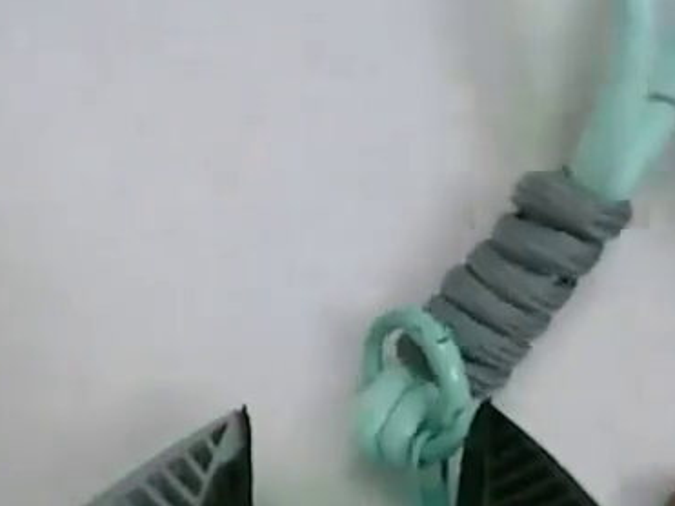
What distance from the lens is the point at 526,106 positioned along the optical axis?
0.142 metres

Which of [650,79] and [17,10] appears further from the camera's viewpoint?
[17,10]

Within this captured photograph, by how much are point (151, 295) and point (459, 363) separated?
5.9 cm

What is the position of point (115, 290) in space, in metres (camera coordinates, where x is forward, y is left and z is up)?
(0.154, 0.042, -0.007)

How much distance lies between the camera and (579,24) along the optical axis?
0.467 feet

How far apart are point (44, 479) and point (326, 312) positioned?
0.204 ft

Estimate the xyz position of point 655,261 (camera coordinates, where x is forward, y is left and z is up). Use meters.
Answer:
(0.137, -0.052, -0.001)

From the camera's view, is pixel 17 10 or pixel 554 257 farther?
pixel 17 10

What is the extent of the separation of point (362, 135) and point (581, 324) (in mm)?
50

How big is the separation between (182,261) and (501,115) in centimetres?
6.3

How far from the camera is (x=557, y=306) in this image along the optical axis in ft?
0.435

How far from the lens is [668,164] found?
0.138 m

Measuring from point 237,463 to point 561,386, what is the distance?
0.183ft

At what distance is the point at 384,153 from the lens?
147mm

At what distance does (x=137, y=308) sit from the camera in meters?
0.152

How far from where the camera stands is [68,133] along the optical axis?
15.8 cm

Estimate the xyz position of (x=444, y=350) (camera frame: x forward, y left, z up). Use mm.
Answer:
(129, -17, -15)

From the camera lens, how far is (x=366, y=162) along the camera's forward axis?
147 millimetres

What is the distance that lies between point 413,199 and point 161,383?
0.187 ft

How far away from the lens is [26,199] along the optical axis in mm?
159
